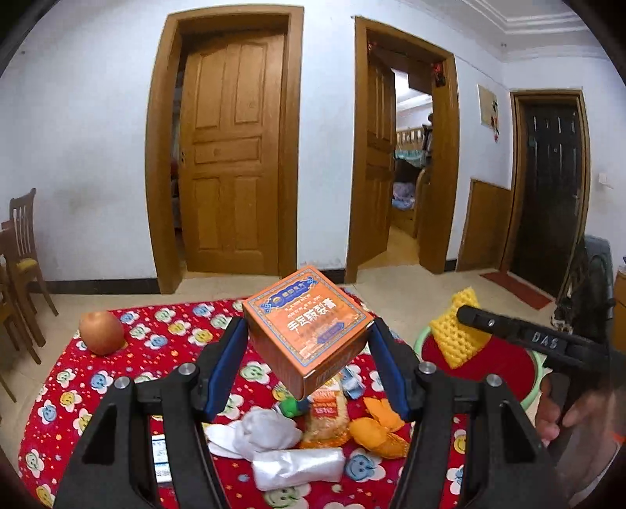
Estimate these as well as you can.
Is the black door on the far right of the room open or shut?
Shut
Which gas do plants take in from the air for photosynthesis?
Carbon dioxide
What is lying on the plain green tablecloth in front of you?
The tablecloth isn't plain green; it is red with a pattern of smiling flowers, and several packets and other items lie on it.
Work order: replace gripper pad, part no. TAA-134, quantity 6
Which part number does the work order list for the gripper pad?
TAA-134
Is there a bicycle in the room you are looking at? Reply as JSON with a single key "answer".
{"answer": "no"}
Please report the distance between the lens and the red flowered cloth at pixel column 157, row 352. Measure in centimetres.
About 26.8 cm
